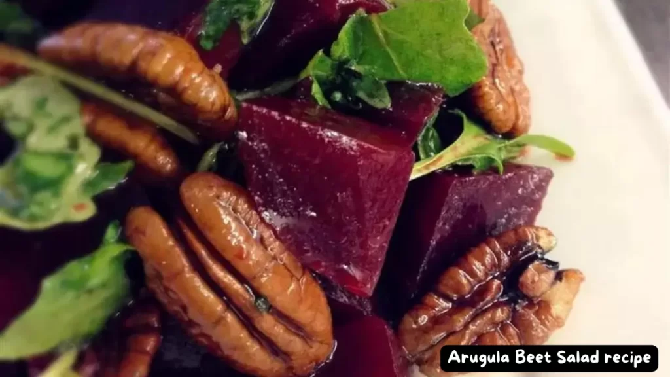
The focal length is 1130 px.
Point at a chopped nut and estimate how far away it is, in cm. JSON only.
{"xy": [147, 68], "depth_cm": 14.2}
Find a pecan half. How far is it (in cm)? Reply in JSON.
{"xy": [233, 281], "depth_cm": 14.8}
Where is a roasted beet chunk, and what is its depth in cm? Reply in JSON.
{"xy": [326, 184], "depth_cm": 15.6}
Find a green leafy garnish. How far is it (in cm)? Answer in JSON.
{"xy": [485, 150], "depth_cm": 18.3}
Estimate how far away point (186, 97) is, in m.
0.147
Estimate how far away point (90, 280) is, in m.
0.141
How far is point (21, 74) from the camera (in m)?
0.129
